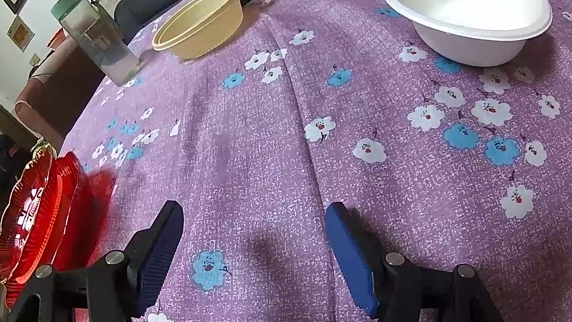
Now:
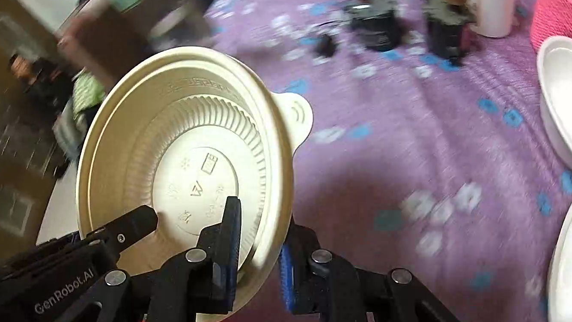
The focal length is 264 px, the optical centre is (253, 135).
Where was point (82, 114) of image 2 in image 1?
hidden
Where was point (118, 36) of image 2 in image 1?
[65, 99]
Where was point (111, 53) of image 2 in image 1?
[59, 114]
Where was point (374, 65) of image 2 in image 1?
hidden
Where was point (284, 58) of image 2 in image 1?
hidden
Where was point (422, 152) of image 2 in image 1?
[258, 36]
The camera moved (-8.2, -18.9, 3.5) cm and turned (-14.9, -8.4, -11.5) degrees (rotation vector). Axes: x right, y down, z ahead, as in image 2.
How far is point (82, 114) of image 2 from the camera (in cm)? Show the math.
Same point in image 1: hidden, so can't triangulate
Depth ≈ 162.0 cm
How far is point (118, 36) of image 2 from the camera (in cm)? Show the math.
Same point in image 1: (65, 99)
Lens distortion: too large to triangulate
Depth ≈ 116.0 cm
